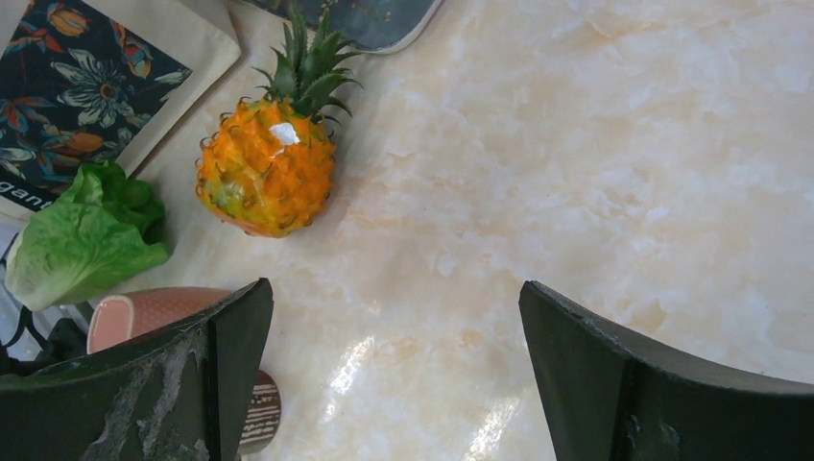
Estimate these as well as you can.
Input: Of the two objects the pineapple and the lettuce, which is at the smaller distance from the gripper's fingertips? Return JSON.
Output: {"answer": "pineapple"}
Input: Horizontally in the frame, is the hand to the right or left of the pink mug? Return JSON.
Output: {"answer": "right"}
Input: Would the gripper's fingertips stop short of the pink mug on a forward move of 0.09 meters? Return JSON.
Output: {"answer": false}
